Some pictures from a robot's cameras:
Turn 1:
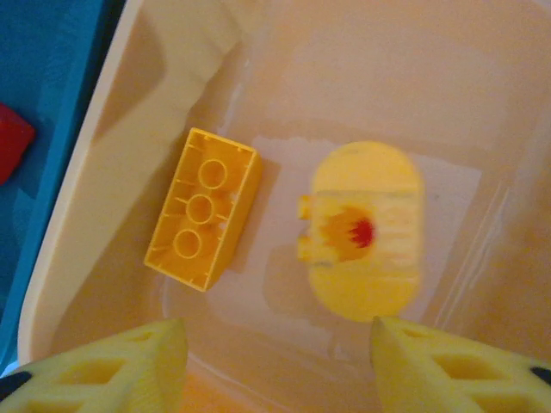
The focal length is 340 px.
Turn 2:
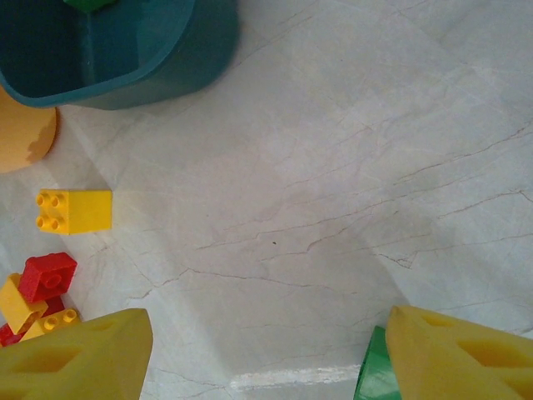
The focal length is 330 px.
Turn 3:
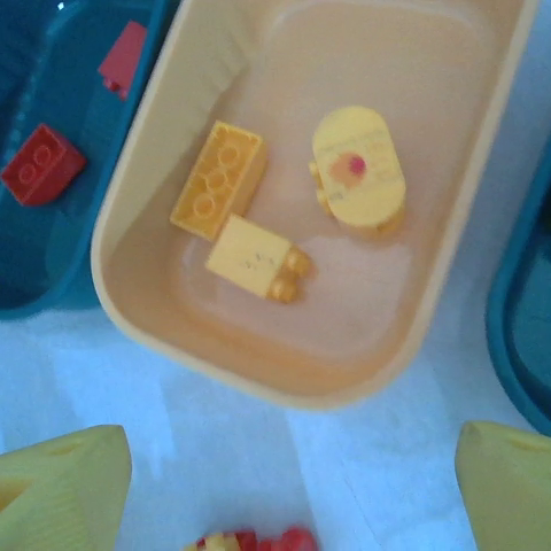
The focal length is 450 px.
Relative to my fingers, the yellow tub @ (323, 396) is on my right.
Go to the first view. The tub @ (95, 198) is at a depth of 117 mm.
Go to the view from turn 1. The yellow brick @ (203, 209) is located 68 mm from the end effector's fingertips.
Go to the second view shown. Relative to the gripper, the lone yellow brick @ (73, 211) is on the left.
